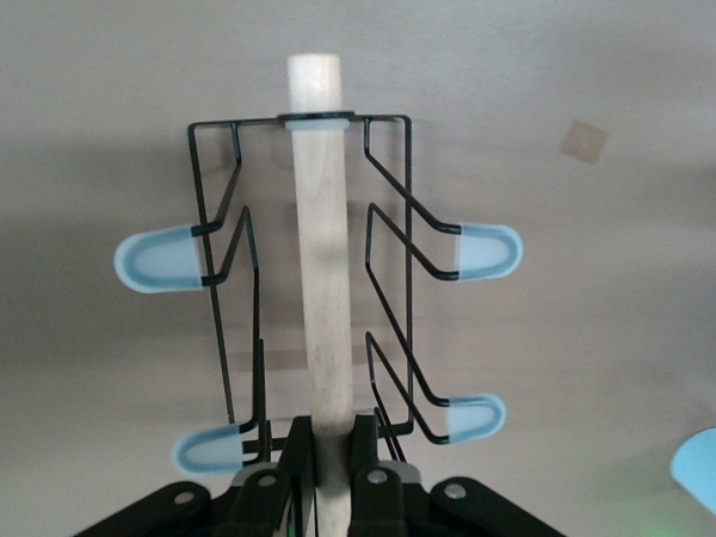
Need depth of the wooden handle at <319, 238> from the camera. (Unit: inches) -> 5.0 inches.
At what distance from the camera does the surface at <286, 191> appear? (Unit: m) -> 0.312 meters.
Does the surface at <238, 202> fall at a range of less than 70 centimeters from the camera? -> Yep.
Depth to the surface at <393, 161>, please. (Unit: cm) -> 31.2 centimeters.
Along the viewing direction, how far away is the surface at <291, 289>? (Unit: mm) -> 339 millimeters.
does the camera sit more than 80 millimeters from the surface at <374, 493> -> Yep.
